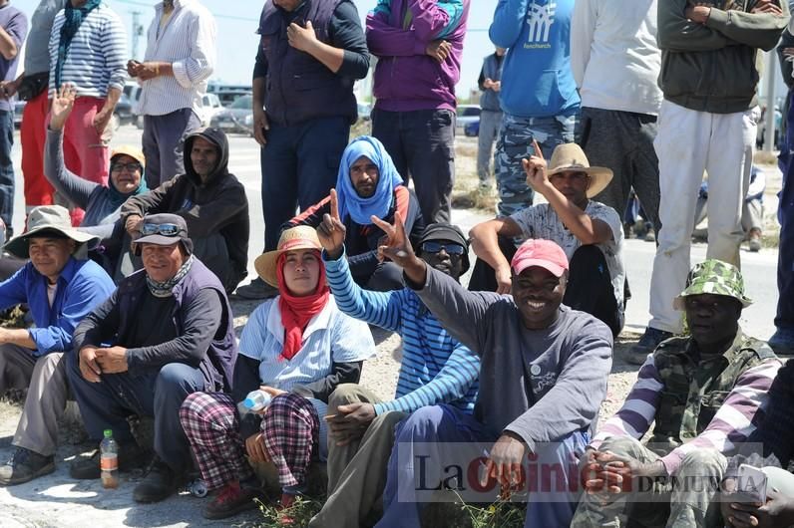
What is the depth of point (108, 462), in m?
5.594
